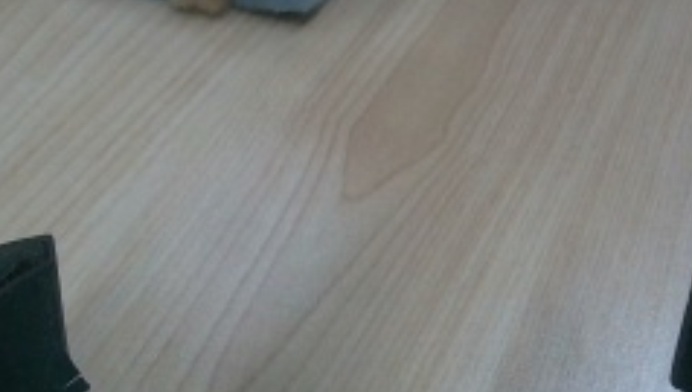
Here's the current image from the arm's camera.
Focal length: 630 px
1. depth of the spot at (175, 129)
(in inches)
approx. 6.6 inches
2. need distance the spot at (591, 149) to the spot at (7, 315)
(in inches)
approx. 5.7 inches
3. does the spot at (591, 149) exceed 4.5 inches in distance from the camera
yes
4. What's the as-the-crow-flies distance from the spot at (210, 274) to the spot at (332, 204)? (in inches)
approx. 1.3 inches
